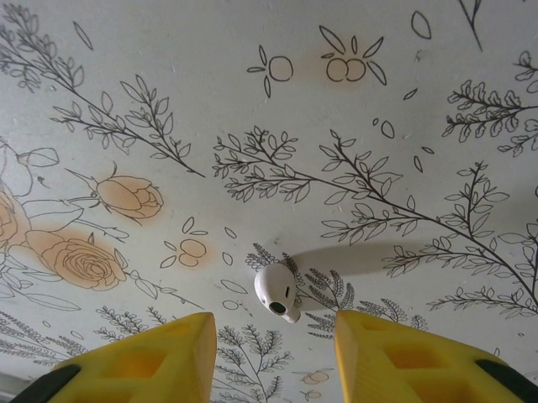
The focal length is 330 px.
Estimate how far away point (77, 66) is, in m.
0.075
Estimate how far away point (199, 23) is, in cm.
6.9
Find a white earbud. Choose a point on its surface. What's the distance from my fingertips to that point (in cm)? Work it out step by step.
Where the fingertips would meet: pixel (275, 326), depth: about 9.3 cm
White earbud: pixel (275, 289), depth: about 10.5 cm
Ahead = object depth - fingertip depth = 10.5 - 9.3 = 1.2 cm
Right of the fingertips: about 0.0 cm
Down from the fingertips: about -0.7 cm
Straight-line distance = sqrt(ahead^2 + right^2 + down^2) = sqrt(1.2^2 + 0.0^2 + (-0.7)^2) = 1.4 cm
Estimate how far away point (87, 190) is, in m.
0.096
